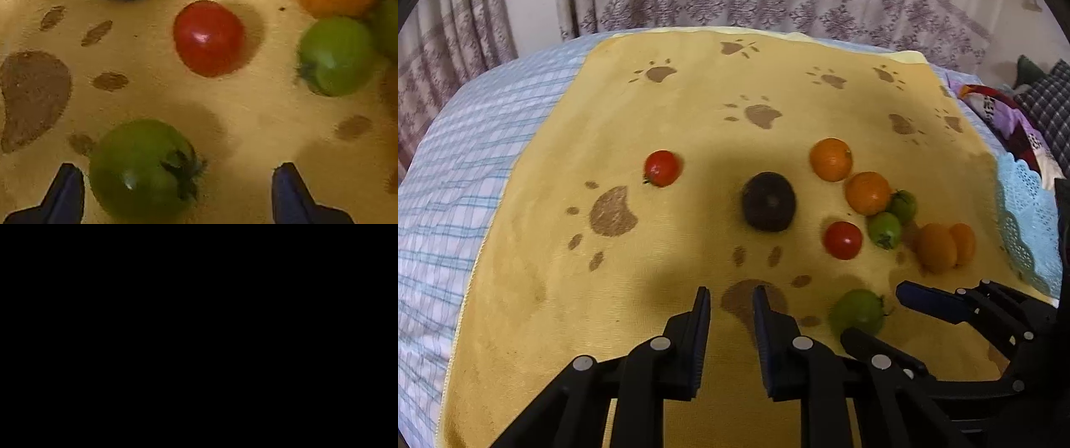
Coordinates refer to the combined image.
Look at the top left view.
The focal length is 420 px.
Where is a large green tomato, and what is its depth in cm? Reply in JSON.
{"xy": [143, 179], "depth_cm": 11.8}
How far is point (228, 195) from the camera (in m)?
0.132
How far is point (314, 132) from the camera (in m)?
0.137
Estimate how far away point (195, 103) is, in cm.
15.1
